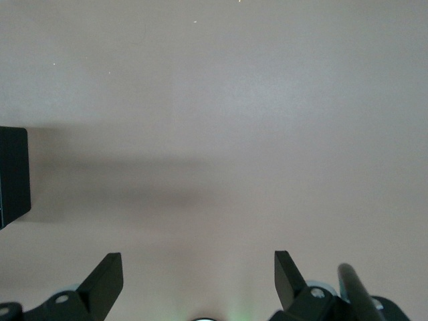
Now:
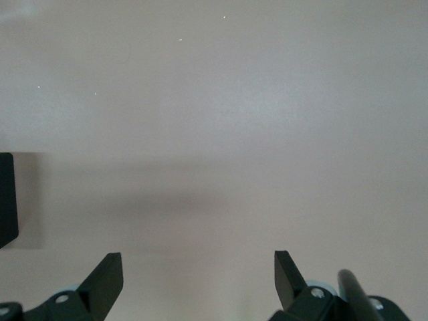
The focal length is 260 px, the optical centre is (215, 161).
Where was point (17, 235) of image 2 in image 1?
[29, 209]
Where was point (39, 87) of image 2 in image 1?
[54, 64]
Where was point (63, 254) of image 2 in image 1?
[73, 228]
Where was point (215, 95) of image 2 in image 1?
[226, 78]
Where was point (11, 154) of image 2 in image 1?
[25, 129]
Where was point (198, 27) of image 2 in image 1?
[213, 10]
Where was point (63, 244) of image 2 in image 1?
[73, 219]
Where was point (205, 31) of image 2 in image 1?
[220, 14]
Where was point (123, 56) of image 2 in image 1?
[138, 36]
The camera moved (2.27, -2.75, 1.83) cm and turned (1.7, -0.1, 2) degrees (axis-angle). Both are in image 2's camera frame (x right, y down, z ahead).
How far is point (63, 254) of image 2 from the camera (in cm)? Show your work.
Same point in image 1: (73, 228)
Lens distortion: small
With the camera's turn undone = (73, 228) rotated by (-1.7, 0.1, -2) degrees = (75, 241)
Shift in y = 241 − 254 = -13 px
Pixels from centre = 241 − 161 = 80 px
Depth = (focal length × move down − pixels from centre × move ahead) ÷ shift = (260 × (-2.75) − 80 × 1.83) ÷ (-13) = (-715 − 146.4) ÷ (-13) = -861.4 ÷ (-13) = 66.3 cm
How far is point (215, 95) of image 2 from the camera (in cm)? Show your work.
Same point in image 1: (226, 78)
Lens distortion: small
With the camera's turn undone = (226, 78) rotated by (-1.7, 0.1, -2) degrees = (224, 86)
Shift in x = 224 − 215 = 9 px, too small to triangulate
Estimated depth ≈ 61.3 cm
